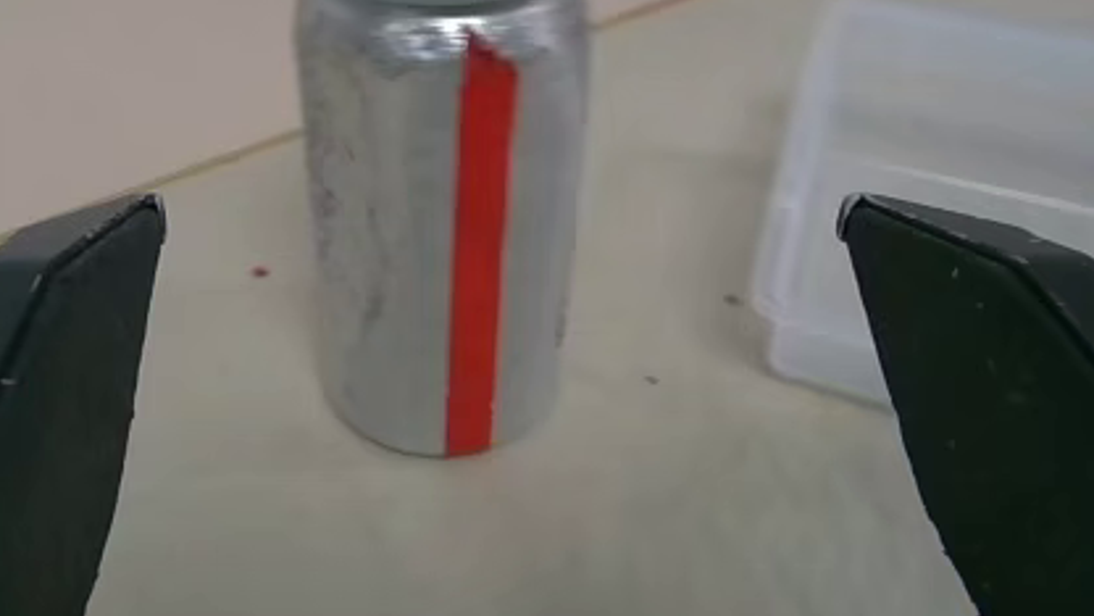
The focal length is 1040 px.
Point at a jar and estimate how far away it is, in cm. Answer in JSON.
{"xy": [445, 182], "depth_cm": 17.3}
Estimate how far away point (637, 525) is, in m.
0.195
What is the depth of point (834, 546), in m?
0.190
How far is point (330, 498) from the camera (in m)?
0.202
